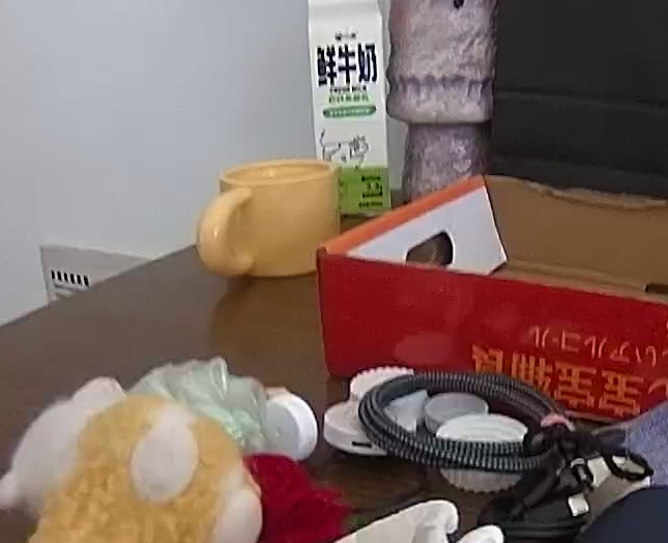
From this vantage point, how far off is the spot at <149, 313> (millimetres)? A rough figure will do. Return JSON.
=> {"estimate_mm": 550}
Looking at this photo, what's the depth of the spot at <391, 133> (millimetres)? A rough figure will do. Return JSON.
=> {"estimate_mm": 855}
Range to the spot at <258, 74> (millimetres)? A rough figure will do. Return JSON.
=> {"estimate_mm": 1028}
